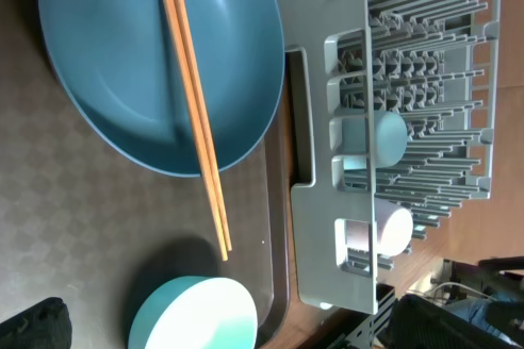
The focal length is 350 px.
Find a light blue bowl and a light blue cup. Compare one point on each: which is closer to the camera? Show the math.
Light blue bowl: pixel (105, 35), depth ≈ 25.1 cm
Light blue cup: pixel (194, 328), depth ≈ 33.3 cm
Compare the depths: 25.1 < 33.3
Answer: light blue bowl
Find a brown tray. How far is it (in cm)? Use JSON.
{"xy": [59, 222], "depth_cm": 24.3}
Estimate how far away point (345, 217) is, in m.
0.37
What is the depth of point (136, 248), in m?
0.29
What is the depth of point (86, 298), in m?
0.26
